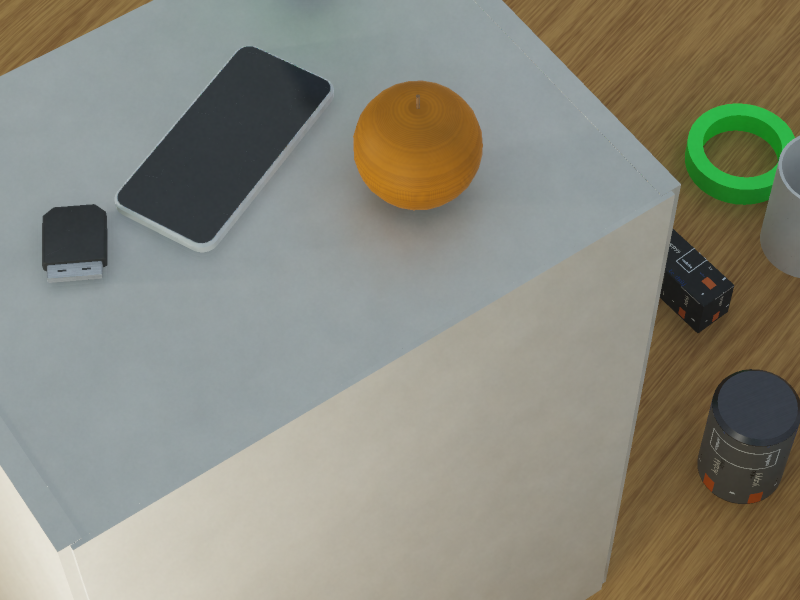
Measure the phone at pixel (224, 148) to the plug at pixel (74, 243), straight line. Use centimetres. Round it. -> 11 centimeters
Measure the can at pixel (748, 436) to the spot at pixel (62, 242), straight line. Use centimetres. Round it. -> 67 centimeters
Measure the spot at pixel (614, 174) to the spot at pixel (366, 428), straight line. Use centimetres. Round it. -> 22 centimeters
Measure the spot at pixel (168, 91) to the spot at pixel (553, 549), straight line. Use centimetres. Round it. -> 50 centimeters
Measure the spot at pixel (229, 560) to the spot at pixel (748, 105), straight line. Use centimetres. Round it. -> 92 centimeters
How far is the can at pixel (748, 436) from me, looking through this camera in centimetres? Round it. -> 158 centimeters
How much distance separates the camera from the spot at pixel (614, 174) in centimetres? Round it. -> 118 centimeters
Is the phone at pixel (224, 148) less than 60 centimeters away from where the picture was taken? -> no
